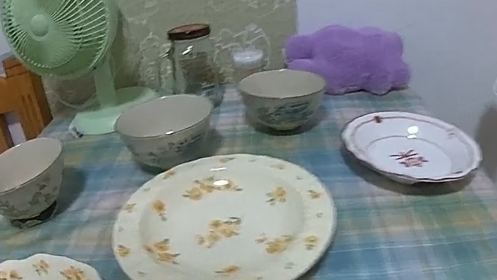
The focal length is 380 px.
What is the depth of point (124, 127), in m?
0.445
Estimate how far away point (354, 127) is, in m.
0.479
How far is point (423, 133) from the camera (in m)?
0.500
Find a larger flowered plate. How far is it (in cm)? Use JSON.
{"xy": [222, 228], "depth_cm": 36.9}
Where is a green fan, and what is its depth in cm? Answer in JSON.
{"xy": [59, 12], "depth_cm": 41.3}
